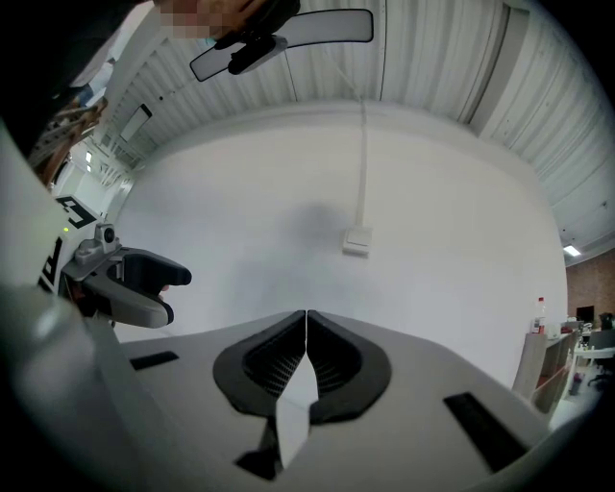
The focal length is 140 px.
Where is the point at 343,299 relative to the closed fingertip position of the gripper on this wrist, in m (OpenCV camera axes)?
(0.117, 0.126, 0.326)

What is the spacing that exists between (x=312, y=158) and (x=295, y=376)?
89.2cm

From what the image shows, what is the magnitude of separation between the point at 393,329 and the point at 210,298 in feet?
2.194

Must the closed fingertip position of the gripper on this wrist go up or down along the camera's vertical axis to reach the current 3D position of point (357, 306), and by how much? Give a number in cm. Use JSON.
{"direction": "down", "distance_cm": 14.5}

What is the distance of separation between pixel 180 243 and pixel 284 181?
0.644 meters

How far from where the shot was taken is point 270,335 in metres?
0.073

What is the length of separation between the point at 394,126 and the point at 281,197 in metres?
0.829

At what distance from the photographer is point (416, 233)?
45.8 cm

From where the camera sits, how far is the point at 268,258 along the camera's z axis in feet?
1.703

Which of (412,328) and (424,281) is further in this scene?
(424,281)

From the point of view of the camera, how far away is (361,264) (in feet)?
1.506

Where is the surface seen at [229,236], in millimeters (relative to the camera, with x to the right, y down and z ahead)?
(-341, -23, 584)

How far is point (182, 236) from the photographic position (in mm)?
644

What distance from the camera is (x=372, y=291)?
42.5 centimetres

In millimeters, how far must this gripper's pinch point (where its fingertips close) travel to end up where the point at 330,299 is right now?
364

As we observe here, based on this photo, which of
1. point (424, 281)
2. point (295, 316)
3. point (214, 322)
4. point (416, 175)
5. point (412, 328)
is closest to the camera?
point (295, 316)

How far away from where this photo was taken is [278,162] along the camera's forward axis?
0.688m

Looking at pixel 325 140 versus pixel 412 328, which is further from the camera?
pixel 325 140

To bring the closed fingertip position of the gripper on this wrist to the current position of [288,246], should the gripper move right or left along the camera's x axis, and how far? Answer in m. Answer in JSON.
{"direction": "left", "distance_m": 0.064}

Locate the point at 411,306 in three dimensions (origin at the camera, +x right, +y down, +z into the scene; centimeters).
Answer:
(32.9, 20.4, 38.7)

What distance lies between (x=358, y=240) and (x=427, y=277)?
0.274m

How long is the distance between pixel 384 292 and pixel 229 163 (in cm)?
103.8

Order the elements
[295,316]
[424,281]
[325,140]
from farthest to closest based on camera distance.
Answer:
[325,140]
[424,281]
[295,316]

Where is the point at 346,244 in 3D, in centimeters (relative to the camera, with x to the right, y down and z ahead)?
(11.8, 0.7, 44.5)

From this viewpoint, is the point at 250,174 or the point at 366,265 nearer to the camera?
the point at 366,265

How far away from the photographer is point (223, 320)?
466mm

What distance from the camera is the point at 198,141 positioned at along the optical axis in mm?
1061
